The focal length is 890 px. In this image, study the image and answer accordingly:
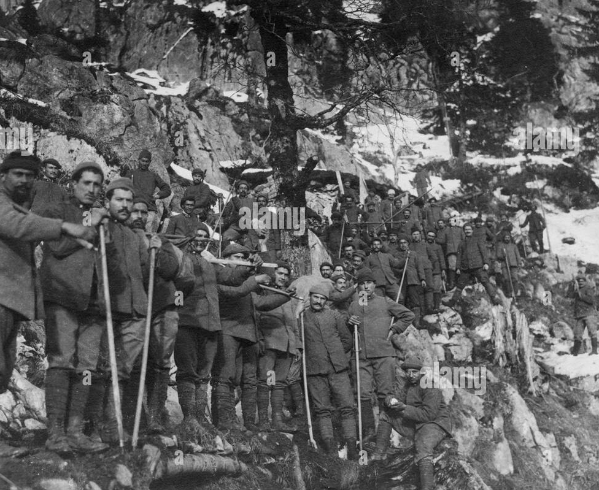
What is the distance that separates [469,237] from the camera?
12133 mm

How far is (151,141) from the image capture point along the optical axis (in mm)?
10385

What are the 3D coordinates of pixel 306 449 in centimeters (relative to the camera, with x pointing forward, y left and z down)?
(851, -7, 196)

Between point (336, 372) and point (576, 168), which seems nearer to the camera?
point (336, 372)

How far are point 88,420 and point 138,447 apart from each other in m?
0.44

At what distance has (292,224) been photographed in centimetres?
1059

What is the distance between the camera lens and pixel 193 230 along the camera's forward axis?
30.1 feet

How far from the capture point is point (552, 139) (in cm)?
1175

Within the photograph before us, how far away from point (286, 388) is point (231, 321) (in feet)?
3.46

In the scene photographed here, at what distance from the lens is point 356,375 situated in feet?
30.0

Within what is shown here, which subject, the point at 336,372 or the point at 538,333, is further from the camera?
the point at 538,333

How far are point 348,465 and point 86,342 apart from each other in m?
3.19

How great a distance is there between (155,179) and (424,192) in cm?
408

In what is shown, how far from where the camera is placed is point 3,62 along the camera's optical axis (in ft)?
31.2

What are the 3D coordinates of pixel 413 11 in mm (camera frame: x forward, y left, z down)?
(11129, -1414, -2908)

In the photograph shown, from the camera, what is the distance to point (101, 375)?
21.9 ft

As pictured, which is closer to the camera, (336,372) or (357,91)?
(336,372)

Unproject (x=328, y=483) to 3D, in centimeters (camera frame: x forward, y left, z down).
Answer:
(836, -27, 224)

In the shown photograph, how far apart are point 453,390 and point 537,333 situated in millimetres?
1783

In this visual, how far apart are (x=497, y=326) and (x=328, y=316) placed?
3.04 metres

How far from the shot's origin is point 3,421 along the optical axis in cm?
682
